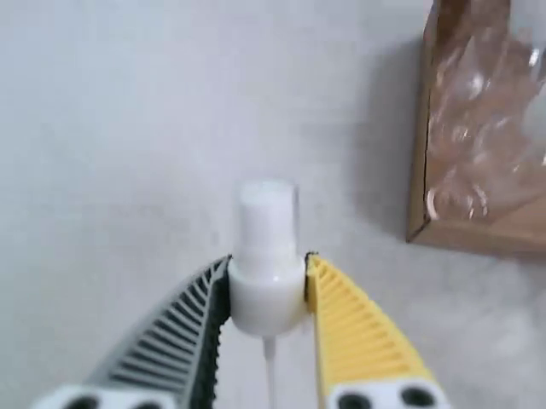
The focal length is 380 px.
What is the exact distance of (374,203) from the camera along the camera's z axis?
0.250 meters

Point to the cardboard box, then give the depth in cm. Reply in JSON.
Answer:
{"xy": [461, 234], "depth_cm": 21.3}

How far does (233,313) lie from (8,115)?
0.291 m

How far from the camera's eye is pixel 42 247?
277 millimetres

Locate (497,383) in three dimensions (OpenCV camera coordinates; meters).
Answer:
(0.124, 0.098, 0.214)

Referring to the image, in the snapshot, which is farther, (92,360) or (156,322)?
(92,360)

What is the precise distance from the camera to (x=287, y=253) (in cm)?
11.7

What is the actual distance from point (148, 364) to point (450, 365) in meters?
0.195

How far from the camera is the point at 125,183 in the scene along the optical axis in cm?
28.0

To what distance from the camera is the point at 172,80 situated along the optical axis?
29.3 cm

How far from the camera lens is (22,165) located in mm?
294

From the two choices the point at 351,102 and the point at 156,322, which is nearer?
the point at 156,322

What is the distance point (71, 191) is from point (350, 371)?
0.871ft

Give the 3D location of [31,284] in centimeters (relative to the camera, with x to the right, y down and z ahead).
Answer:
(-17.0, 5.4, 27.1)

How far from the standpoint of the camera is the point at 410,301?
232 mm

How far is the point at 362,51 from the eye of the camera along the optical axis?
276 millimetres

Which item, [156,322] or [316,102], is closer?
[156,322]

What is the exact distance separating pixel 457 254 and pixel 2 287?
307mm
